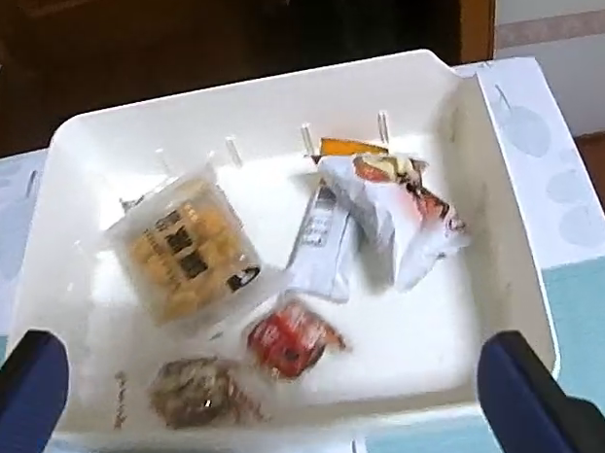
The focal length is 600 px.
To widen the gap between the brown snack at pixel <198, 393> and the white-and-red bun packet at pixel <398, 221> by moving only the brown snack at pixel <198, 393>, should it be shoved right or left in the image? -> Left.
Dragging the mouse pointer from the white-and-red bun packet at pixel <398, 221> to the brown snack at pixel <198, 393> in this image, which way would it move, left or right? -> Left.
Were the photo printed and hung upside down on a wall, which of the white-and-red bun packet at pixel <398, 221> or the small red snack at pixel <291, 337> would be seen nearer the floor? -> The white-and-red bun packet.
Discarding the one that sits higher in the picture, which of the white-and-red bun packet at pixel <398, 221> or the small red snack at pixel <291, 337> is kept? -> The small red snack.
